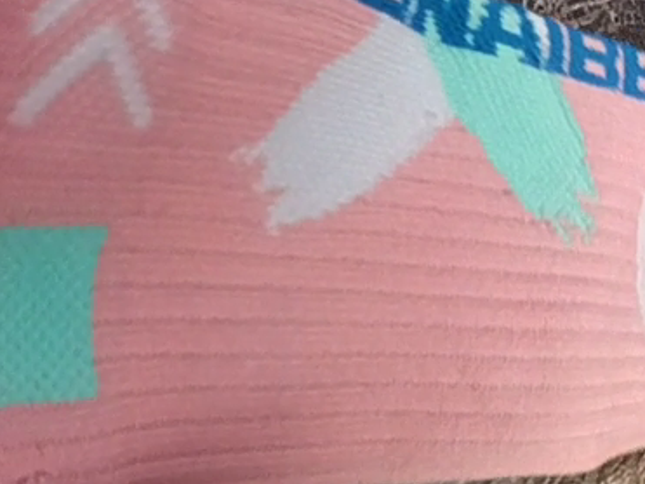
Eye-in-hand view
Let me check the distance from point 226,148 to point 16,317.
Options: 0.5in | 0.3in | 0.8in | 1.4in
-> 1.4in
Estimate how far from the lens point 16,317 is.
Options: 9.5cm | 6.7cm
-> 6.7cm
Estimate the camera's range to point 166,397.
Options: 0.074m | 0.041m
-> 0.074m
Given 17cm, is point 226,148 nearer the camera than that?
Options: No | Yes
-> Yes
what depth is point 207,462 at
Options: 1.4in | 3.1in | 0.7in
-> 3.1in
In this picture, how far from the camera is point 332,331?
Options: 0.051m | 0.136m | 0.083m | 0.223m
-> 0.083m
